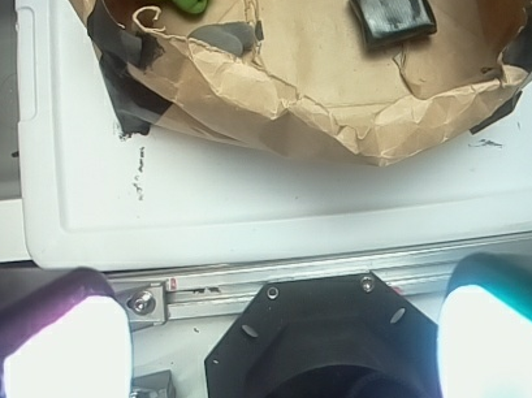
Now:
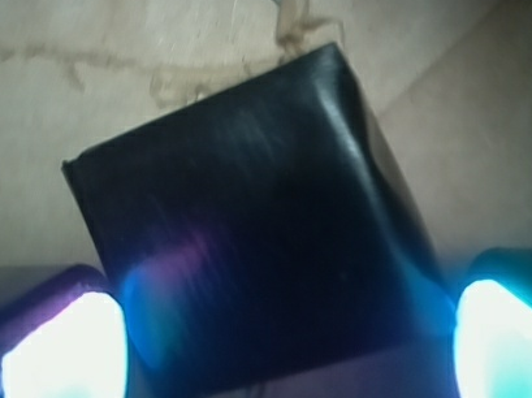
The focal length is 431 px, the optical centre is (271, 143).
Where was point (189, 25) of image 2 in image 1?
out of view
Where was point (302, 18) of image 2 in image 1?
out of view
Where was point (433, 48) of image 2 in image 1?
out of view
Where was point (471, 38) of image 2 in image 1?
out of view
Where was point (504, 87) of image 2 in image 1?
out of view
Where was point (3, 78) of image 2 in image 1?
out of view
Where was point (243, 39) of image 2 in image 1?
out of view
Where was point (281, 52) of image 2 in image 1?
out of view
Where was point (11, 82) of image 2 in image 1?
out of view
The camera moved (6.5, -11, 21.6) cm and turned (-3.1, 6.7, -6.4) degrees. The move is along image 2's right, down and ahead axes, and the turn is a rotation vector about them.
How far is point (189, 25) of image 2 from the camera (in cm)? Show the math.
In image 1: out of view, so can't triangulate
Depth by eye ≈ 8.4 cm
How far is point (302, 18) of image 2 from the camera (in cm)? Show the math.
In image 1: out of view, so can't triangulate
Depth by eye ≈ 8.3 cm
